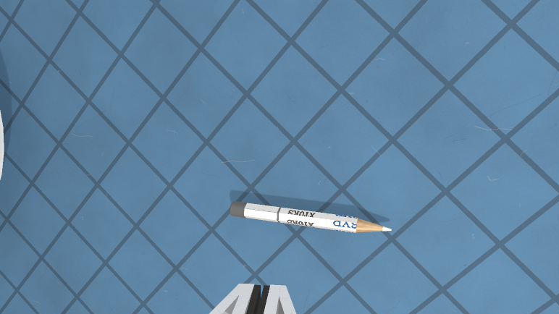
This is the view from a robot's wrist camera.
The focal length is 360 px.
The alignment correction needed for the spot at column 35, row 120 in the tool frame is two hundred three millimetres to the left and thirty millimetres up.
The approach-axis offset between the TCP and the pencil located at column 303, row 218 is one hundred thirty-seven millimetres.
The in-plane displacement between the gripper axis and the spot at column 143, row 30 amounts to one hundred four millimetres to the left and ninety-four millimetres up.
I need to move sideways to line up with the pencil located at column 303, row 218, and the move is nine millimetres to the right.
The range from the camera to the spot at column 143, row 30 is two hundred fifty-three millimetres.
Measured along the approach axis, the fingertips are short of the spot at column 35, row 120 by two hundred one millimetres.
